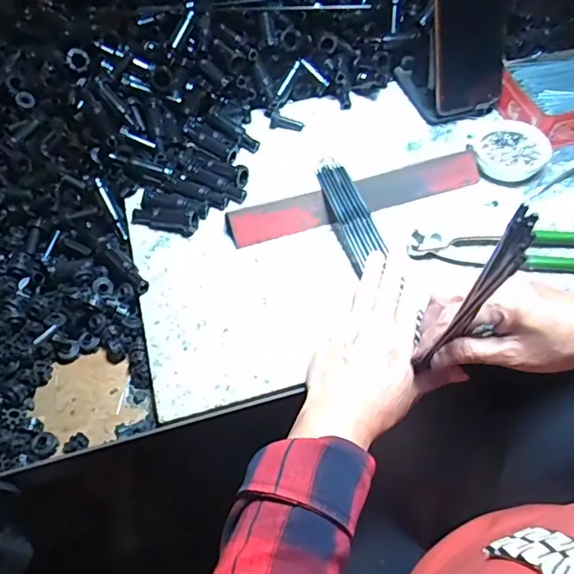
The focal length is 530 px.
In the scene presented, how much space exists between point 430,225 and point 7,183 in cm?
42.9

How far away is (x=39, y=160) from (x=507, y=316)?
1.569 feet

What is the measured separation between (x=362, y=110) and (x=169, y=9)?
25.6cm

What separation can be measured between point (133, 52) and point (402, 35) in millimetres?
317

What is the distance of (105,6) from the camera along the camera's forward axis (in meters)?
0.611

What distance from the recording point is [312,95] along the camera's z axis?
659 mm

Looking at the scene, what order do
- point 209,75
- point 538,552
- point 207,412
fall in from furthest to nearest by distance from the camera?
1. point 209,75
2. point 207,412
3. point 538,552

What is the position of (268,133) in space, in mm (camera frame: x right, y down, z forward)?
(-22, -183, 629)

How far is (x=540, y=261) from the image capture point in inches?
19.22

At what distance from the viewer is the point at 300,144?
61.8cm

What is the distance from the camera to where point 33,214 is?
547mm

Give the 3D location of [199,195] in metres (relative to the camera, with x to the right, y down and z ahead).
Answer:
(-0.090, -0.095, 0.547)

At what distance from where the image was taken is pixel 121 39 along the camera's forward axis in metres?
0.611

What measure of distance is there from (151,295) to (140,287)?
0.013m

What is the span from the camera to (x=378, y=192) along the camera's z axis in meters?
0.539

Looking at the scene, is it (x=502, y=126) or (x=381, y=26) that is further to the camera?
(x=381, y=26)

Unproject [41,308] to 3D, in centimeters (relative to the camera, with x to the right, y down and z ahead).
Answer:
(-22.0, 1.9, 47.4)

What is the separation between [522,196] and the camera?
1.810 ft

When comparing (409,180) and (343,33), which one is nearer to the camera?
(409,180)

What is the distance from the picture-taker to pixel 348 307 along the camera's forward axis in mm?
474

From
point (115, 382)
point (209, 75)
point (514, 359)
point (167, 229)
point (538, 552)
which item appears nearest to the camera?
point (538, 552)

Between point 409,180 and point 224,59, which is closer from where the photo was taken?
point 409,180

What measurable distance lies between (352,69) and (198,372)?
42.8 centimetres
